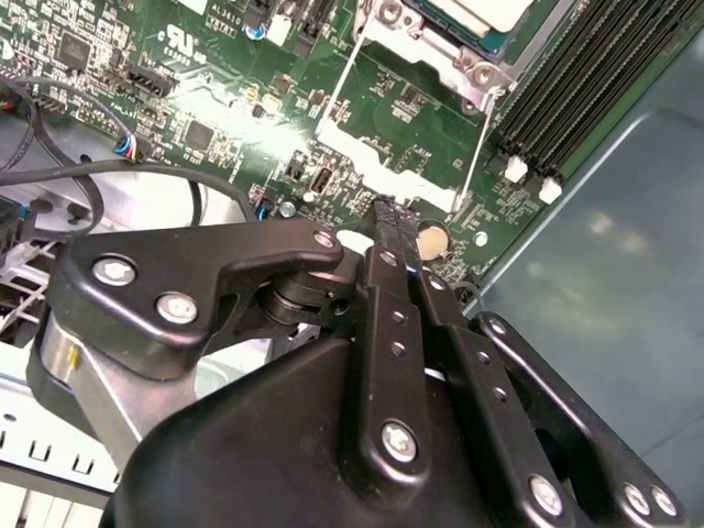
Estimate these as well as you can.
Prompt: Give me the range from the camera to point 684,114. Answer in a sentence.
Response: Its depth is about 168 millimeters.

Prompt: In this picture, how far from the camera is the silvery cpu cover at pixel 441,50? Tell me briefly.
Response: Maybe 175 millimeters.

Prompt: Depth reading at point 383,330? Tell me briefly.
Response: 87 millimeters, roughly.

